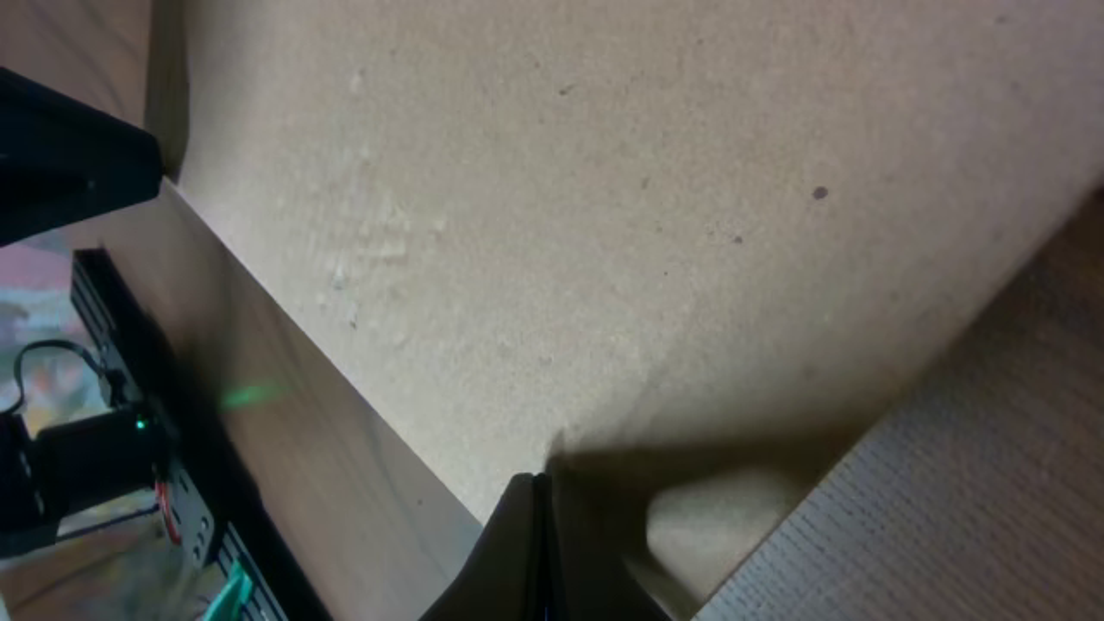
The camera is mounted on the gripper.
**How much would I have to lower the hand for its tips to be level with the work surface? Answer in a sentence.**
To bring its tips level with the work surface, the hand must descend 10.2 centimetres.

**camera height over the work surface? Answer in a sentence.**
The lens's height over the work surface is 17.2 centimetres.

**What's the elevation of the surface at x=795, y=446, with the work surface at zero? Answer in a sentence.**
Relative to the work surface, the height of the surface at x=795, y=446 is 9.8 centimetres.

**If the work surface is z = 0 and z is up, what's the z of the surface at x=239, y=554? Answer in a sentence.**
The surface at x=239, y=554 is 1.7 centimetres above the work surface.

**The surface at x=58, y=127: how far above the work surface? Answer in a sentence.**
Measured up from the work surface, the surface at x=58, y=127 is at 12.5 centimetres.

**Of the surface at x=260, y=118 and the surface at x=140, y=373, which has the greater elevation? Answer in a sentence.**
The one that's higher is the surface at x=260, y=118.

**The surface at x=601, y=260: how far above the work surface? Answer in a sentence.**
Relative to the work surface, the height of the surface at x=601, y=260 is 9.6 centimetres.

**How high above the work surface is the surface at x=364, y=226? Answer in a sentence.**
Measured up from the work surface, the surface at x=364, y=226 is at 9.7 centimetres.

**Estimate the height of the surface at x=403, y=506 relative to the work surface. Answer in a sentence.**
The surface at x=403, y=506 is 0.0 centimetres above the work surface.

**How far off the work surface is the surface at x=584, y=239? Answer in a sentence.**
Relative to the work surface, the height of the surface at x=584, y=239 is 9.6 centimetres.

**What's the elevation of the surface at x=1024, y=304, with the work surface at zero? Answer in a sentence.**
The surface at x=1024, y=304 is 0.0 centimetres above the work surface.

